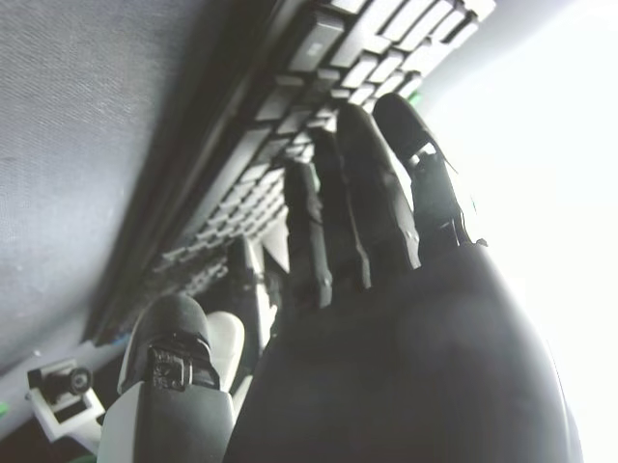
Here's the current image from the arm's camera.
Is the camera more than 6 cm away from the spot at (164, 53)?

yes

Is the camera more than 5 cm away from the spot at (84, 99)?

yes

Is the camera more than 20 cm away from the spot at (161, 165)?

no

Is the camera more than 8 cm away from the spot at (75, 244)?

yes

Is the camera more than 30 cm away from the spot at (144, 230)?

no

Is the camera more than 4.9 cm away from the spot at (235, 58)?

yes

